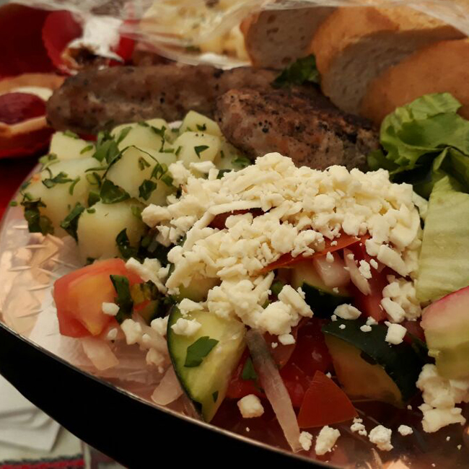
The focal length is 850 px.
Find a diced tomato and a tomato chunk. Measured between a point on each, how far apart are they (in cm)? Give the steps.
Diced tomato: pixel (300, 257), depth ≈ 22.6 cm
Tomato chunk: pixel (88, 297), depth ≈ 23.6 cm
Gap in the image plane ≈ 5.9 cm
Depth gap = 23.6 - 22.6 = 1.0 cm
Straight-line distance = √(gap in the image plane² + depth gap²) = √(5.9² + 1.0²) = 6.0 cm
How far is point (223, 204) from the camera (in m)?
0.238
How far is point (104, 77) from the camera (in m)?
0.314
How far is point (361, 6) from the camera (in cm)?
28.9
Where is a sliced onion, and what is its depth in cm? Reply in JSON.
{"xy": [273, 387], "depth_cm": 21.9}
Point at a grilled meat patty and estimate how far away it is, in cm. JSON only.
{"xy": [144, 94], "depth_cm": 31.6}
